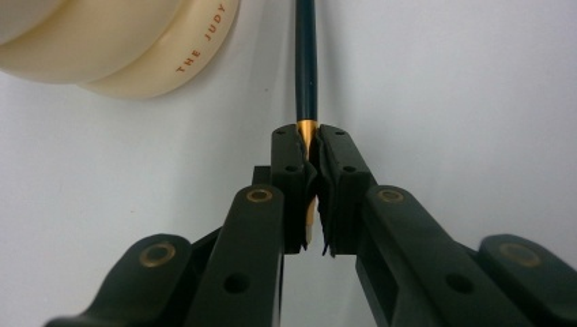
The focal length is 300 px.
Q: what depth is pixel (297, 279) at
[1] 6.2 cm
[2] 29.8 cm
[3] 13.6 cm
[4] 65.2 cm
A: 3
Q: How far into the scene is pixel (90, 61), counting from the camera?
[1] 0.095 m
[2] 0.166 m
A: 1
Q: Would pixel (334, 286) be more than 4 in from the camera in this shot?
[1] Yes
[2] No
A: 1
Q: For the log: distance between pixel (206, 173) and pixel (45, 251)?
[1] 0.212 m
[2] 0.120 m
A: 2
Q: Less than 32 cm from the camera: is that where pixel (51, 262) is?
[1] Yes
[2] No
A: 1
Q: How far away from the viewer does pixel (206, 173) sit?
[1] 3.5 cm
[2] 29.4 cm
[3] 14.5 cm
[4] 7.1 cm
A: 3
